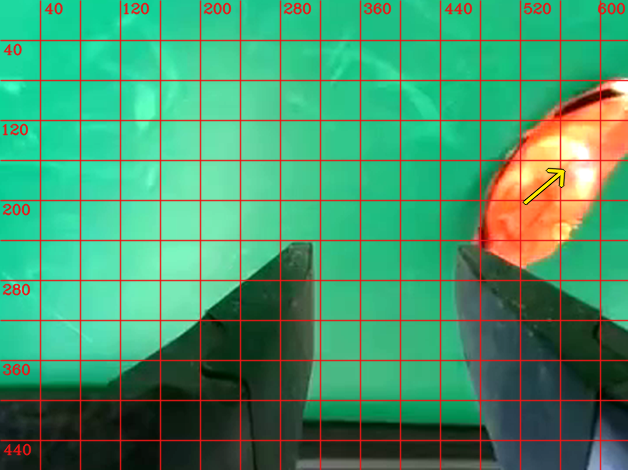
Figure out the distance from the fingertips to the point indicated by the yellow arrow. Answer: 0.102 m
